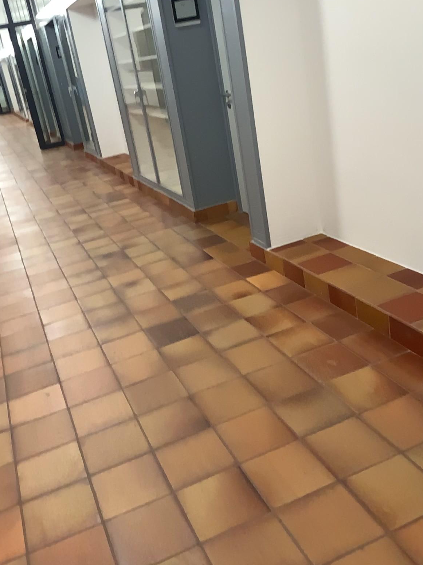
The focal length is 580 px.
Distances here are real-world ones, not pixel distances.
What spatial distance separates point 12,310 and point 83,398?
1416mm

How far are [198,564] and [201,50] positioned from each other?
3.90 meters

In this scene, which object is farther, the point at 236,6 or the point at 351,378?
the point at 236,6

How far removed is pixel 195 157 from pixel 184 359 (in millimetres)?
2458

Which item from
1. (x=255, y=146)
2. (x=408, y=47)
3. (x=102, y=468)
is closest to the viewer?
(x=102, y=468)

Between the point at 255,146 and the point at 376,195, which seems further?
the point at 255,146

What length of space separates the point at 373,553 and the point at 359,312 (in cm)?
142

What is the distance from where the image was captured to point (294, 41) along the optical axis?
3.36m

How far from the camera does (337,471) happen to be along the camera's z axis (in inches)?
78.0

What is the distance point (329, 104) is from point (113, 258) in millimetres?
1990

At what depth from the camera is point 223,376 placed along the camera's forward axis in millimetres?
2650

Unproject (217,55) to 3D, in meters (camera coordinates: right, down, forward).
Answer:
(0.05, -1.80, 4.53)

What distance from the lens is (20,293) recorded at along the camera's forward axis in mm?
4092

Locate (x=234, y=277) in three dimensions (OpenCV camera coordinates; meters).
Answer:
(0.14, -0.03, 3.67)

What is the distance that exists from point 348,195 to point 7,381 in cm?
217

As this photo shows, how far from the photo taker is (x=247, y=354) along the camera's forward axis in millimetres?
2788

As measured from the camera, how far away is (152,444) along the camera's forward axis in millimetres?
2287

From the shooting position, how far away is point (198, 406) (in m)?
2.47

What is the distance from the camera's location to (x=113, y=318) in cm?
342

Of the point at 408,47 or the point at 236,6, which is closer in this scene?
the point at 408,47

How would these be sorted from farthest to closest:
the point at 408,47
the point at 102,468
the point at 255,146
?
1. the point at 255,146
2. the point at 408,47
3. the point at 102,468

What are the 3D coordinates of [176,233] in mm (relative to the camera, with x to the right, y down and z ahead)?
(-284, -399, 4726)

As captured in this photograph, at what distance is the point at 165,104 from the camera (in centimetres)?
468
